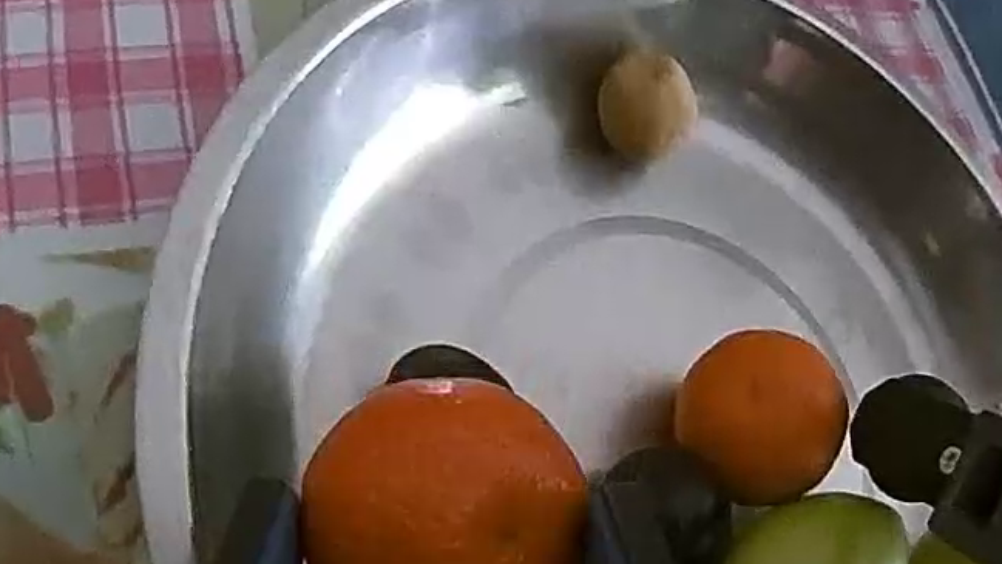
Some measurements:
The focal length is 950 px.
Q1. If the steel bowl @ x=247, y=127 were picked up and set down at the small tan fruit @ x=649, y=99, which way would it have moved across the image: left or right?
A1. right

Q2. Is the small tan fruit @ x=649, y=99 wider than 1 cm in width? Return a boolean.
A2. true

